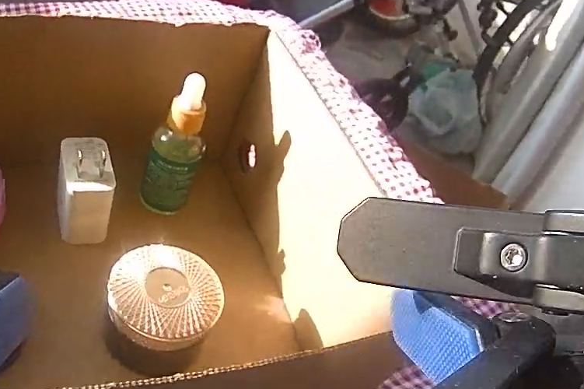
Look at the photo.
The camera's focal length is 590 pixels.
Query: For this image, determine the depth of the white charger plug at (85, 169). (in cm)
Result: 30.2 cm.
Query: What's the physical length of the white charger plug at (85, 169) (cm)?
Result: 5.9 cm.
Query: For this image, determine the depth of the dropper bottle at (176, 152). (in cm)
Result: 32.5 cm.
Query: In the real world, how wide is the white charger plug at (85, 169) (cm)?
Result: 2.9 cm.
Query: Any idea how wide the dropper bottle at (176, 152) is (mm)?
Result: 29 mm.
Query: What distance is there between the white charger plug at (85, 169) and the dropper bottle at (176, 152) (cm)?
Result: 5.2 cm.
